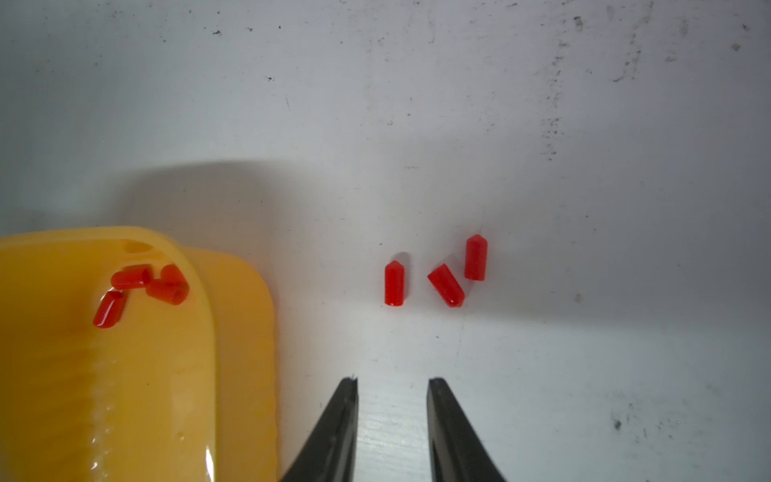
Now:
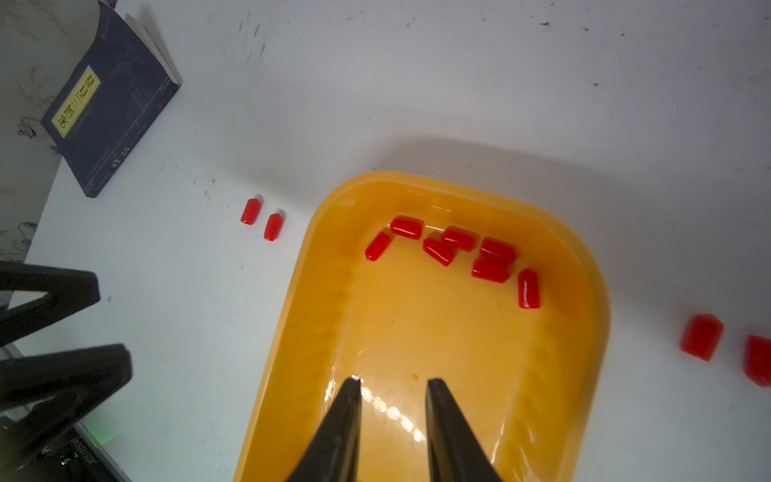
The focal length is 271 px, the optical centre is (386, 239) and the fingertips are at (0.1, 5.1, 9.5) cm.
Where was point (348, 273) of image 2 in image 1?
[85, 351]
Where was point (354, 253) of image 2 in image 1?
[85, 327]
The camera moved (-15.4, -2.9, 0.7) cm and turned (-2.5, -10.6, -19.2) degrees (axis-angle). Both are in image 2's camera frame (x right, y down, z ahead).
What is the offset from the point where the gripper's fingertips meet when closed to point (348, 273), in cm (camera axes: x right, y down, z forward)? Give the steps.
Same point in image 1: (85, 351)
Lens distortion: small
Corrected for the turn = (85, 351) rotated by (2.5, 10.6, 19.2) degrees = (166, 241)
Parallax in x = 166 − 348 = -182 px
Pixels from centre = 166 − 386 = -220 px
Depth = (focal length × move right − pixels from centre × move ahead) ÷ parallax = (271 × (-15.4) − (-220) × 0.7) ÷ (-182) = (-4173.4 − (-154)) ÷ (-182) = -4019.4 ÷ (-182) = 22.1 cm
Right of the camera ≈ -3.1 cm
Down from the camera ≈ 2.6 cm
Offset = (right, down, depth) − fingertips = (-3.1, 2.6, 22.1) − (0.1, 5.1, 9.5) = (-3.2, -2.5, 12.6) cm
Is that point where the fingertips would close? no
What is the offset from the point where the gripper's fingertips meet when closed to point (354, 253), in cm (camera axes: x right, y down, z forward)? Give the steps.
Same point in image 1: (85, 327)
Lens distortion: small
Corrected for the turn = (85, 327) rotated by (2.5, 10.6, 19.2) degrees = (172, 222)
Parallax in x = 172 − 354 = -182 px
Pixels from centre = 172 − 386 = -214 px
Depth = (focal length × move right − pixels from centre × move ahead) ÷ parallax = (271 × (-15.4) − (-214) × 0.7) ÷ (-182) = (-4173.4 − (-149.8)) ÷ (-182) = -4023.6 ÷ (-182) = 22.1 cm
Right of the camera = (x − centre x) × depth ÷ focal length = (354 − 386) × 22.1 ÷ 271 = -2.6 cm
Down from the camera = (y − centre y) × depth ÷ focal length = (253 − 239) × 22.1 ÷ 271 = 1.1 cm
Offset = (right, down, depth) − fingertips = (-2.6, 1.1, 22.1) − (0.1, 5.1, 9.5) = (-2.7, -4.0, 12.6) cm
Is that point where the fingertips would close? no
